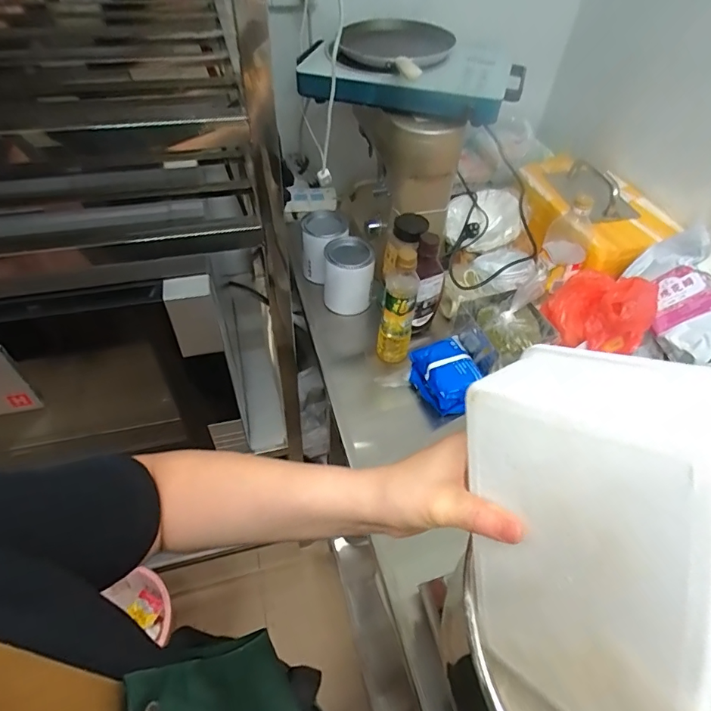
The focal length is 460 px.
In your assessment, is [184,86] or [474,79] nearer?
[184,86]

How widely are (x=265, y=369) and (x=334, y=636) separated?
2.671 feet

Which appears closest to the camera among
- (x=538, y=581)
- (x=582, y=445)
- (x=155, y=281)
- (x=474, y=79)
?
(x=582, y=445)

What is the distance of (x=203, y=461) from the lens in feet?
1.271

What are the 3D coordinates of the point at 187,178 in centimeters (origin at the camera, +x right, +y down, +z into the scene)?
(-28.0, -29.7, 76.9)

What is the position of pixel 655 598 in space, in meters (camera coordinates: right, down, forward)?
(0.136, 0.110, 0.209)

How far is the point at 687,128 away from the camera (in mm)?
1032

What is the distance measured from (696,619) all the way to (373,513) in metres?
0.185

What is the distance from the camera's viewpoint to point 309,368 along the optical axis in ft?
4.260

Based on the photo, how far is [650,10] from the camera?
36.96 inches

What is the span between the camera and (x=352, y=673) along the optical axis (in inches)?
49.97

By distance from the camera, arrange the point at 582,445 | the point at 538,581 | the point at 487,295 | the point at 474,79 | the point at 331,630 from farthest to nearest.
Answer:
the point at 331,630 → the point at 487,295 → the point at 474,79 → the point at 538,581 → the point at 582,445

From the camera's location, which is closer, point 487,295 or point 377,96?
point 377,96

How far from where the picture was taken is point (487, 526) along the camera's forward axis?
27.6 centimetres

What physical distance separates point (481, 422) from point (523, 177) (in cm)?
89.1

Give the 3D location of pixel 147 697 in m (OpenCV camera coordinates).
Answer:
(-0.095, 0.157, 0.211)

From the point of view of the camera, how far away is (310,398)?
1.314 m

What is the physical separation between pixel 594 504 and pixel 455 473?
0.336ft

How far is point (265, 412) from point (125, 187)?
55.5 centimetres

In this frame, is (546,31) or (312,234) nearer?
(312,234)

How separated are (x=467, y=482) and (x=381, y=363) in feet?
2.004

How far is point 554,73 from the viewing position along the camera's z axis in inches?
43.88

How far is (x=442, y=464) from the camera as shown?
12.58 inches
